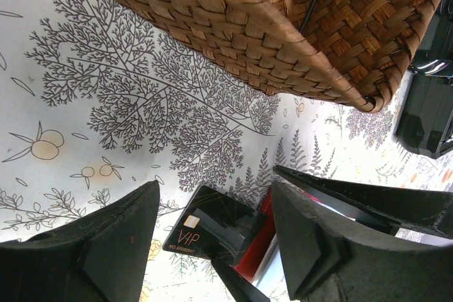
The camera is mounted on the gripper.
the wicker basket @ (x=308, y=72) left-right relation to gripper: right
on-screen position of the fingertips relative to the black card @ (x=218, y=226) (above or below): above
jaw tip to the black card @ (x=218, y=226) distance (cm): 7
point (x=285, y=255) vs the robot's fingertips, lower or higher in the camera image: lower
